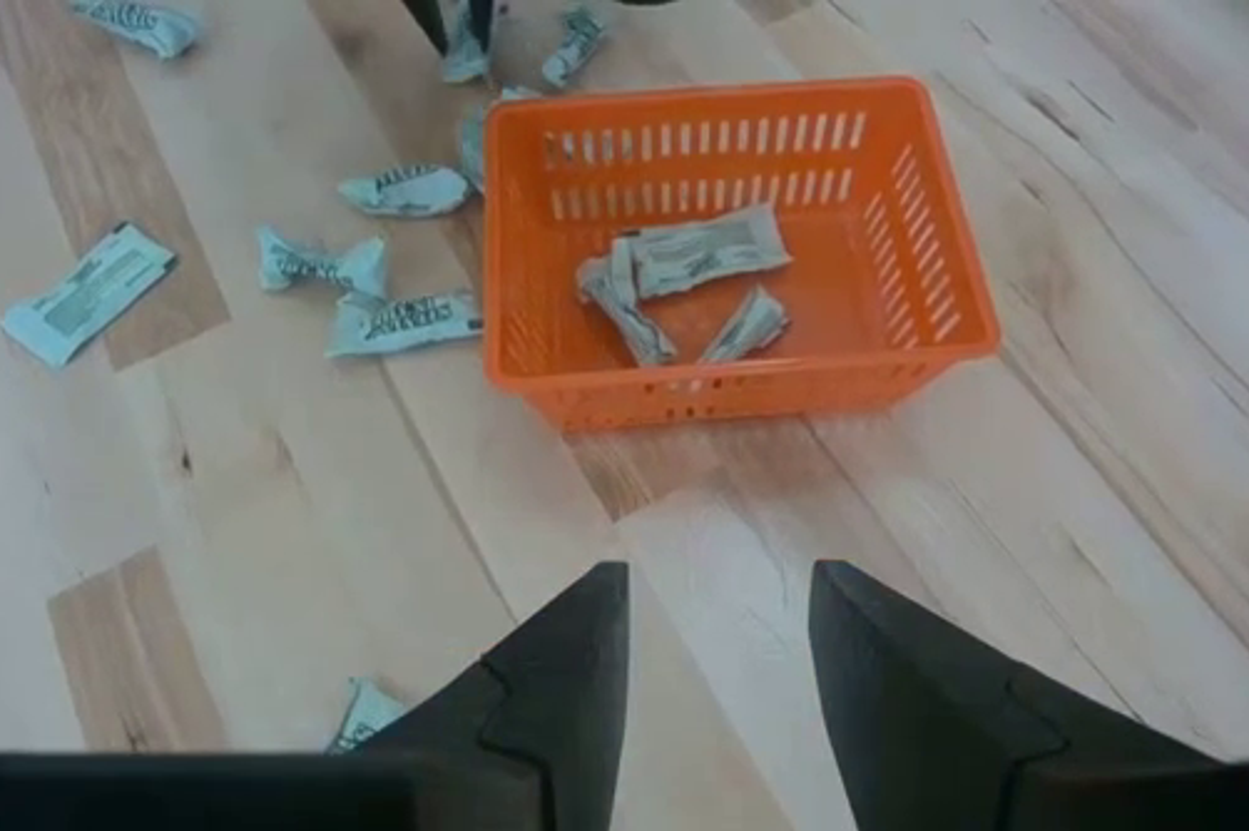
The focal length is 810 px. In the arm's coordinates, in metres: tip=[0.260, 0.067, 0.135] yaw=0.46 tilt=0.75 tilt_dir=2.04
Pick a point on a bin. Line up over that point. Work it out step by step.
Bin: pixel (702, 386)
Spot straight below the gripper: (684, 706)
Offset right in the image ≈ 0.006 m
Offset up in the image ≈ 0.091 m
Image right, in the arm's axes = (cos(yaw), sin(yaw)) = (cos(0.46), sin(0.46)) = (0.896, 0.444)
Image up, in the arm's axes = (-sin(yaw), cos(yaw)) = (-0.444, 0.896)
Move = offset right × image right + offset up × image up = 0.006 × (0.896, 0.444) + 0.091 × (-0.444, 0.896) = (-0.035, 0.084) m
New position = tip + move = (0.260, 0.067) + (-0.035, 0.084) = (0.225, 0.151) m
Distance to move = √((-0.035)² + 0.084²) = 0.091 m
Lined up already (within 0.02 m)? 0.091 ≥ 0.02, so no
